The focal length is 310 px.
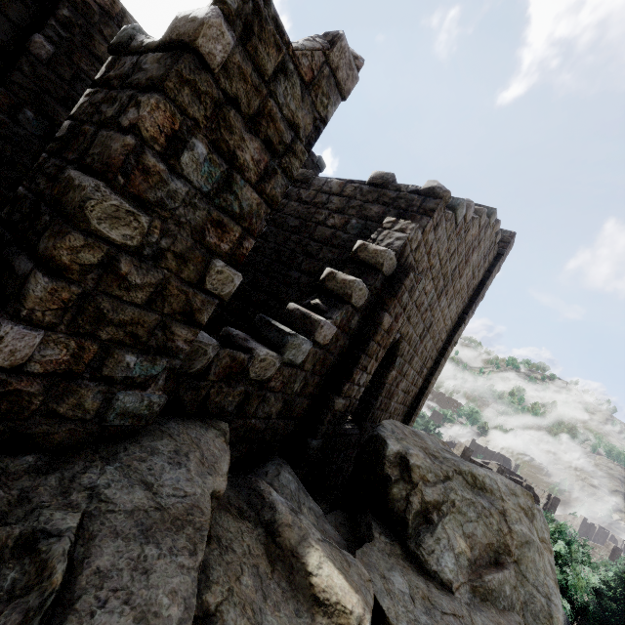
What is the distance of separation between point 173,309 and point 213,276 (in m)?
0.43

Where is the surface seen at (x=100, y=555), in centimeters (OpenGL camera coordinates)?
(-121, -138, -178)

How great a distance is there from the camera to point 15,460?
6.80 feet

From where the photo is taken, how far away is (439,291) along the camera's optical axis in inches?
413

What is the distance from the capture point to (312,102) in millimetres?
2855

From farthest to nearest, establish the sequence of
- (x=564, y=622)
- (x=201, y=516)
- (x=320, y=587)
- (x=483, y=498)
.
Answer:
(x=564, y=622)
(x=483, y=498)
(x=320, y=587)
(x=201, y=516)

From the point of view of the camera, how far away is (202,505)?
2.54 metres

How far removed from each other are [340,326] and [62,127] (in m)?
4.50

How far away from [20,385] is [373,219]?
7.25 m

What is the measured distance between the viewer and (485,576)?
579 centimetres

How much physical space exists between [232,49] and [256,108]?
0.39 m

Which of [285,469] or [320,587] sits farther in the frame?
[285,469]

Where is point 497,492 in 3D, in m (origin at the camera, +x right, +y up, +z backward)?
(4.41, -4.29, -7.45)

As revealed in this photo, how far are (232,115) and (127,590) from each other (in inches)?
121

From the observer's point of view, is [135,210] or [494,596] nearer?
[135,210]

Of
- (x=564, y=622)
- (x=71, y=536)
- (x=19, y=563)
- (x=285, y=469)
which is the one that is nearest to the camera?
(x=19, y=563)

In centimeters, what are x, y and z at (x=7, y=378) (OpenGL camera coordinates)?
(-189, -41, -193)

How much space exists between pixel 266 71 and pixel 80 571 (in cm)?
343

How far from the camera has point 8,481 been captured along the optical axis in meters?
1.94

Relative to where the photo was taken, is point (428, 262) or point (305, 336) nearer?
point (305, 336)

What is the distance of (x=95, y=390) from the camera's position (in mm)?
2383

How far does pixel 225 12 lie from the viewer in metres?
2.04

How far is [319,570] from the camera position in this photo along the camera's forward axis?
115 inches
